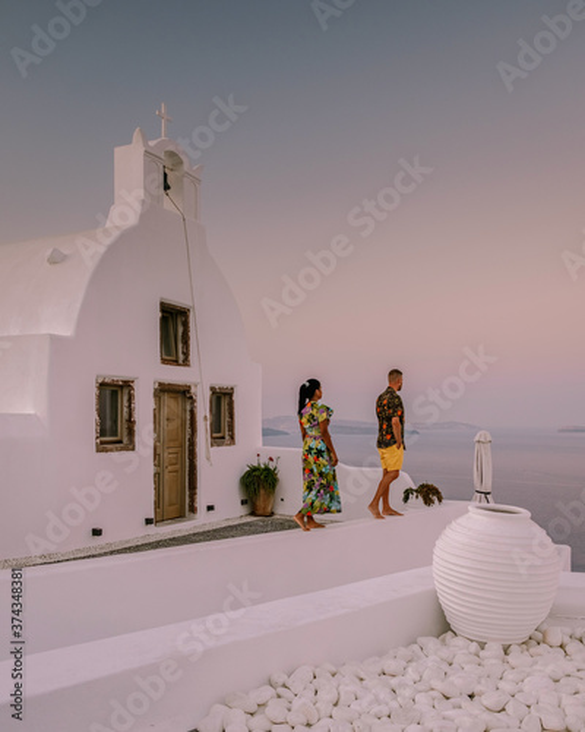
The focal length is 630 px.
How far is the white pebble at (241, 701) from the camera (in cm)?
273.2
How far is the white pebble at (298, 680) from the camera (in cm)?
294.6
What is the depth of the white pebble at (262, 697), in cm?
277.5
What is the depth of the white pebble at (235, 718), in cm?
262.5
